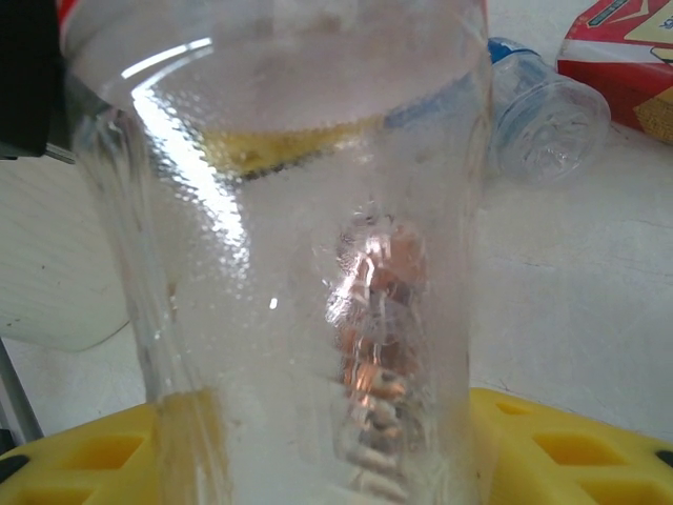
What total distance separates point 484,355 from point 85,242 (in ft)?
1.05

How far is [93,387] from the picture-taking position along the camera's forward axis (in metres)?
0.39

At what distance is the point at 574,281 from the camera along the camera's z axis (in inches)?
9.63

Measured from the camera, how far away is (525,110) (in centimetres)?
23.5

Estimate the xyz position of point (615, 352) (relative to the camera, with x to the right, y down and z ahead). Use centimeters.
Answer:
(15.2, 5.3, 21.8)

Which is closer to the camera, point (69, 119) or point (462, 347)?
point (69, 119)

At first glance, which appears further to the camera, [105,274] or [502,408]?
[105,274]

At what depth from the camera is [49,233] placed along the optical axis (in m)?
0.32

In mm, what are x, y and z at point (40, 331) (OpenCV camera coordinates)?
(-259, 69, 364)

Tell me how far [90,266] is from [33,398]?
7.16 inches

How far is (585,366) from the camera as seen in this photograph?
0.726ft

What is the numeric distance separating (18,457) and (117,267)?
1.008ft

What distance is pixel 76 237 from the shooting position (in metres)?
0.34

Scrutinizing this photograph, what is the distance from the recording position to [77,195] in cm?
32.9

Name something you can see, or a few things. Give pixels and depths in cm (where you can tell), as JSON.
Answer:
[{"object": "blue-capped bottle", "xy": [542, 100], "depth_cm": 23.3}, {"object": "clear ribbed bottle", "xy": [305, 210]}]

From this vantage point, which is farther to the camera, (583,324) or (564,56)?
(564,56)

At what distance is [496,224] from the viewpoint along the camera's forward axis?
285 mm

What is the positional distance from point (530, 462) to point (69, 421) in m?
0.44
